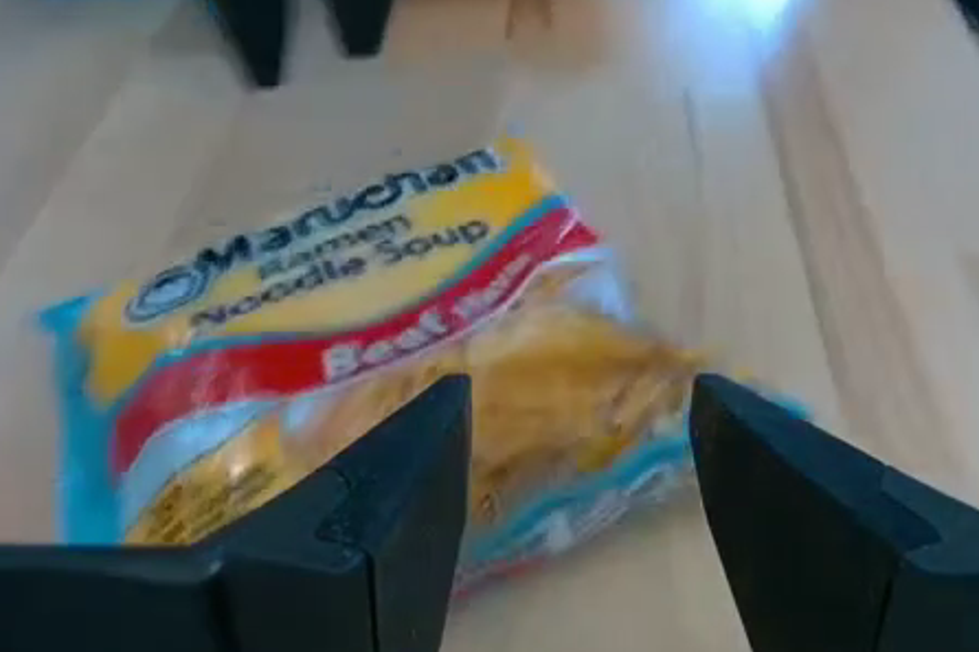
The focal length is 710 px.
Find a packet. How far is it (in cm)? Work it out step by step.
Pixel: (240, 358)
Edge pixels: (64, 520), (629, 303)
Size in the image = sqrt((629 - 64)^2 + (520 - 303)^2) = 605 px
Real size ≈ 13.1 cm
Depth = focal length * real size / size in the image = 710 * 13.1 / 605 = 15.4 cm
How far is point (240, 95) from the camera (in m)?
0.264
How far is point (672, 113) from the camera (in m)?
0.253
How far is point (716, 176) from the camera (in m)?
0.232
